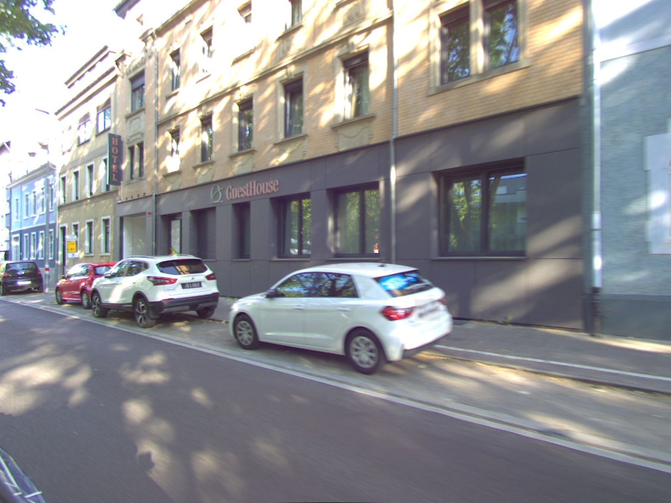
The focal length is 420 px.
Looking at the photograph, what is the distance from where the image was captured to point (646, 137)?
7.16 metres

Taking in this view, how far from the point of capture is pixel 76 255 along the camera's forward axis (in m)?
25.0

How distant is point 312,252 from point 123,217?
45.1 feet

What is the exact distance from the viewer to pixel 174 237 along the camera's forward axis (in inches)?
733

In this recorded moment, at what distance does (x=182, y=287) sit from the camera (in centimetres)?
945

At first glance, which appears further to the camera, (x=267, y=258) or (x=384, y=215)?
(x=267, y=258)

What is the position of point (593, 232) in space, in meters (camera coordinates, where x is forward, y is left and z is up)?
(7.72, -4.73, 0.33)

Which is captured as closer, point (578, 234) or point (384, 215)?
point (578, 234)

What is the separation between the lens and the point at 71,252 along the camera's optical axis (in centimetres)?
2483

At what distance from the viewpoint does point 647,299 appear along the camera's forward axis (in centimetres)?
711

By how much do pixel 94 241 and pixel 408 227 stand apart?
2092 cm

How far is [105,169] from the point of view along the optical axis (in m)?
23.5

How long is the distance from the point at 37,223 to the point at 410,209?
32819 mm

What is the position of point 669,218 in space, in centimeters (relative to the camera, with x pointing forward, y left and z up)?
(699, -553, 53)

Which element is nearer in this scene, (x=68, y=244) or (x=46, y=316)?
(x=46, y=316)

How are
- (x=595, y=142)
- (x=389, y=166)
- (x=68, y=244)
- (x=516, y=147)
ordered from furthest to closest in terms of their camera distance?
(x=68, y=244) → (x=389, y=166) → (x=516, y=147) → (x=595, y=142)

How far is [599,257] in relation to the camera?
7.54 meters

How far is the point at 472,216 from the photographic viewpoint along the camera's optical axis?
992cm

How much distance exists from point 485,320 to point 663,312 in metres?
2.96

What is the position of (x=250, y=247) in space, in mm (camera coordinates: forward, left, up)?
(15601, 3180, 142)

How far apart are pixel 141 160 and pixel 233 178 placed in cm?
825

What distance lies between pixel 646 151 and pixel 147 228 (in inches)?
720

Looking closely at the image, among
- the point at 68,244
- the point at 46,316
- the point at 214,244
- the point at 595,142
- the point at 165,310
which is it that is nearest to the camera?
the point at 595,142
